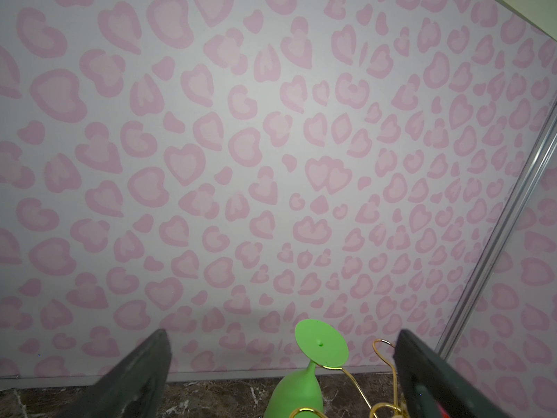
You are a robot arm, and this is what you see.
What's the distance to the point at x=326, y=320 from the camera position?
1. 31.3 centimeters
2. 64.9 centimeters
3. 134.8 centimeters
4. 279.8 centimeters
2
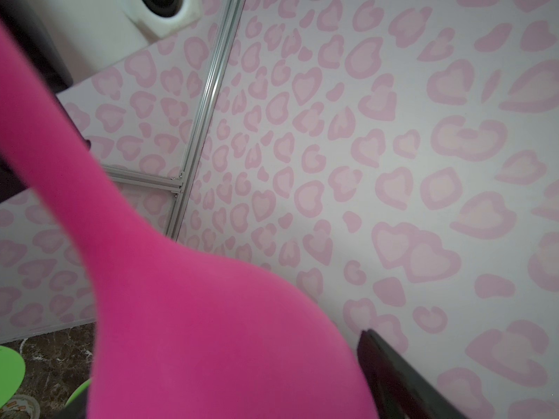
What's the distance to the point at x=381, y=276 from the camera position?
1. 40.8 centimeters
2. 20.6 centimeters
1
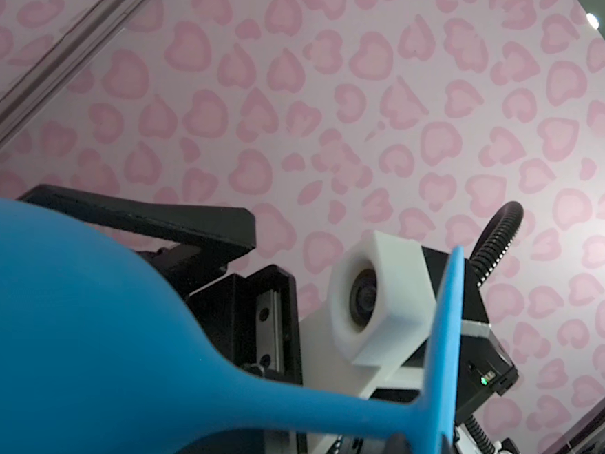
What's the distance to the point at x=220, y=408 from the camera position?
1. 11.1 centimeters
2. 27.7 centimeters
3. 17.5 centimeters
1
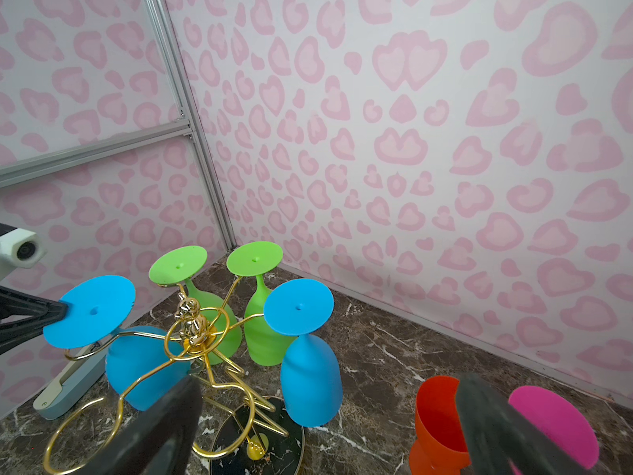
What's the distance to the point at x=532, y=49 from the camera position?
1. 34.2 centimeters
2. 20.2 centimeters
1
